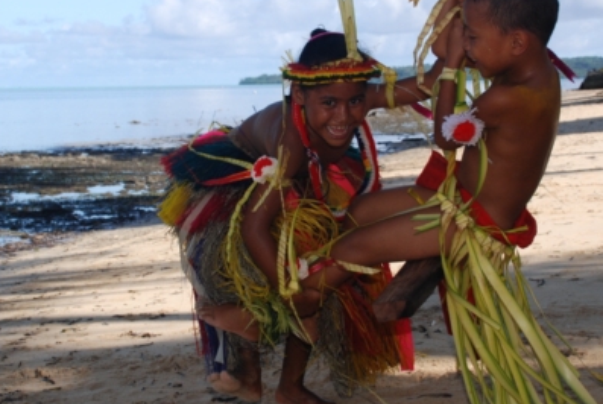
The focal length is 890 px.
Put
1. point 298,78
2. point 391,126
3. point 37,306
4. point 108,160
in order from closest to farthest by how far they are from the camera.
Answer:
1. point 298,78
2. point 37,306
3. point 108,160
4. point 391,126

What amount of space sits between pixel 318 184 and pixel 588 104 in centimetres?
2522

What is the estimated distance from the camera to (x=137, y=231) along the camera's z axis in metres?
11.7

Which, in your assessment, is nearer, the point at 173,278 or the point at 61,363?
the point at 61,363

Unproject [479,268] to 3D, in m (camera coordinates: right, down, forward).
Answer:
(0.61, 0.23, 3.07)

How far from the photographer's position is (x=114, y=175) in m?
19.3

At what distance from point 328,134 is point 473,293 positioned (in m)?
0.82

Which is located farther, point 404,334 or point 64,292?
point 64,292

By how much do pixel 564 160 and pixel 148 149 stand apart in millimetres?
16251

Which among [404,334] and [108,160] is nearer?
[404,334]

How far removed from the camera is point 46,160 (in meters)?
22.9

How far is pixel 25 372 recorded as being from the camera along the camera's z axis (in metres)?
4.71

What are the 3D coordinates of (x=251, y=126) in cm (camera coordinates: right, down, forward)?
(-21, -32, 380)

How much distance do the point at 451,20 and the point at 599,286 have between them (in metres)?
2.35

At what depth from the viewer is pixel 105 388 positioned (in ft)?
14.0

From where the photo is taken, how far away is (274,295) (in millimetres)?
3536

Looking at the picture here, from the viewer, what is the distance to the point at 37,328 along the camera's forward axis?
231 inches

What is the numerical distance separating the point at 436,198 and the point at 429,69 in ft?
2.21

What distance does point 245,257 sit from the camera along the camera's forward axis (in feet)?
11.8

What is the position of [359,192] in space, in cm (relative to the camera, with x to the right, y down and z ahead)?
(24, -4, 378)

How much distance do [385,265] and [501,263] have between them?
700mm

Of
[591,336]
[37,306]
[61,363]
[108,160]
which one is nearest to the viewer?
[591,336]

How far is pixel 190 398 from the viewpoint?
4.02m
